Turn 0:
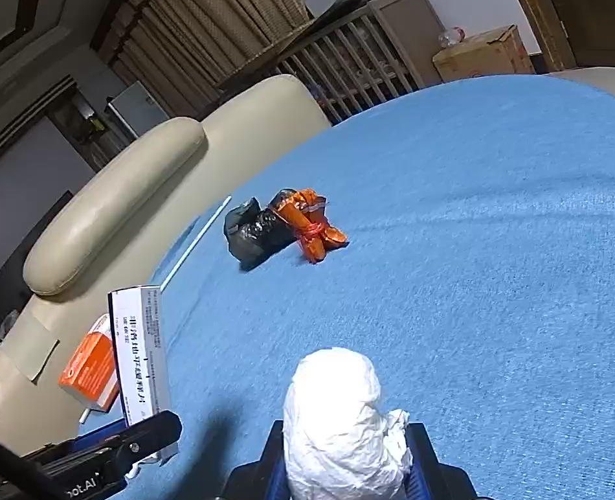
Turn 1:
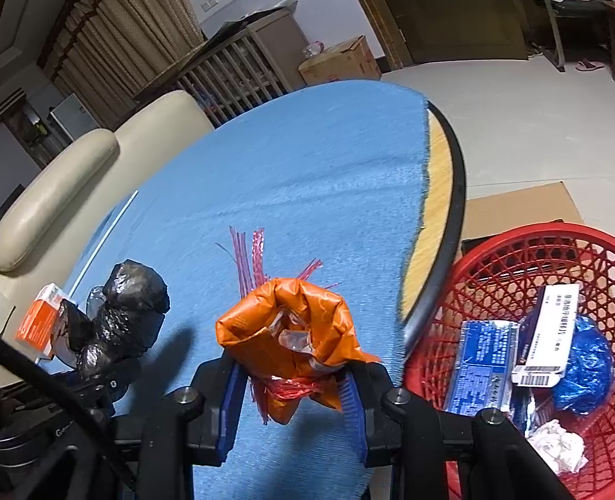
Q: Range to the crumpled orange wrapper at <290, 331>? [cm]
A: 9.6 centimeters
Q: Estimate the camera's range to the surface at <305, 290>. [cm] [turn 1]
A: 9.3 centimeters
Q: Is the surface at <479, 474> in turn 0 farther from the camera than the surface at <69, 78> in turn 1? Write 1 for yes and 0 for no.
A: 0
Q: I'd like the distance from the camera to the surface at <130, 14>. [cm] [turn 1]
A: 221.6 centimeters
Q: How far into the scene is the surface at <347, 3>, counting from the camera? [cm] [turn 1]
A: 190.9 centimeters
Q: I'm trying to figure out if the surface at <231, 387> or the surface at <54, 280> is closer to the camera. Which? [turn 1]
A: the surface at <231, 387>
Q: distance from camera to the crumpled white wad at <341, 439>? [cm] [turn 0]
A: 9.1 centimeters
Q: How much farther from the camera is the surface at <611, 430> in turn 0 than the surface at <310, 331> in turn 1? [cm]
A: 3.5 centimeters
